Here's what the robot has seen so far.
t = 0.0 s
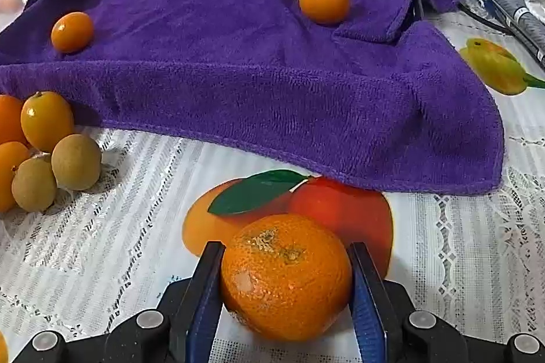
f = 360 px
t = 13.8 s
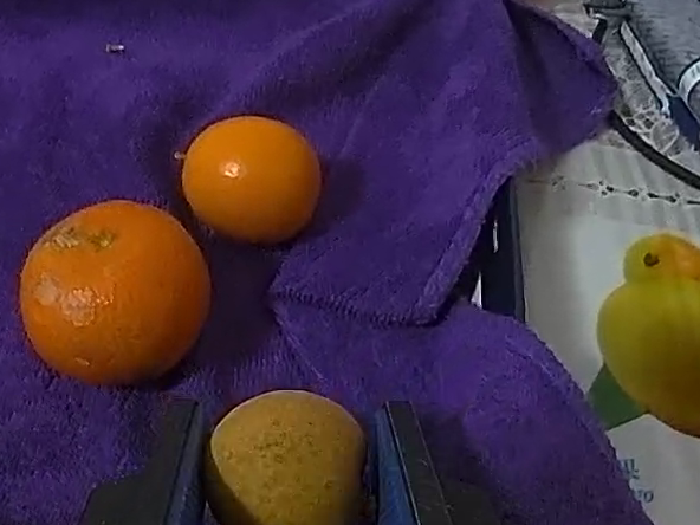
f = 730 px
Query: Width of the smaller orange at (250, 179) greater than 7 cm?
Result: no
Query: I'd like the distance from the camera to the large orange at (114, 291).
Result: 14.0 cm
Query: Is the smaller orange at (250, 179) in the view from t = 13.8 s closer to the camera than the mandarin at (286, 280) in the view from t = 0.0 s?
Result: no
